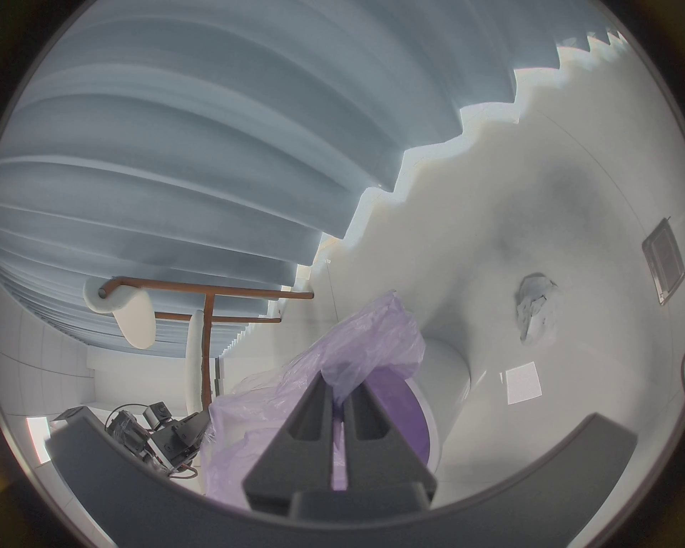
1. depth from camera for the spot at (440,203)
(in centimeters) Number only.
38.5
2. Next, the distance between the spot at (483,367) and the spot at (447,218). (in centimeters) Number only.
31.5
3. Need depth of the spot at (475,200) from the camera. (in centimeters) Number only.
32.1
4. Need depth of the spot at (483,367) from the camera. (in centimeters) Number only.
26.9
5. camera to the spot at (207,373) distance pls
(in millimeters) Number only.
446
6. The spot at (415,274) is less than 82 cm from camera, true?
yes
